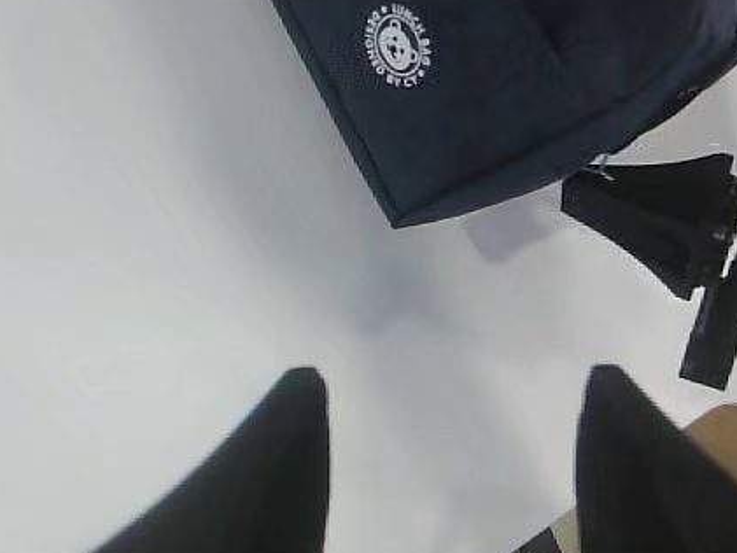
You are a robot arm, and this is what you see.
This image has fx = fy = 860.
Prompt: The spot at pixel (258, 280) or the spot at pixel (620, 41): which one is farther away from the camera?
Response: spot at pixel (258, 280)

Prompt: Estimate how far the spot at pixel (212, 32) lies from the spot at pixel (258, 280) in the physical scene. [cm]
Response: 12.4

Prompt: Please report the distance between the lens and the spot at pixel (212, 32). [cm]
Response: 41.8

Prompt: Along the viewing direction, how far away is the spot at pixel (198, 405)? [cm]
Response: 38.5

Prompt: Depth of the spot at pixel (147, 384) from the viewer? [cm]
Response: 38.0

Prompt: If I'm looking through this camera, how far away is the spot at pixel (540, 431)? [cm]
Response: 43.6

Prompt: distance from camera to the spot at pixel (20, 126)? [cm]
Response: 38.3

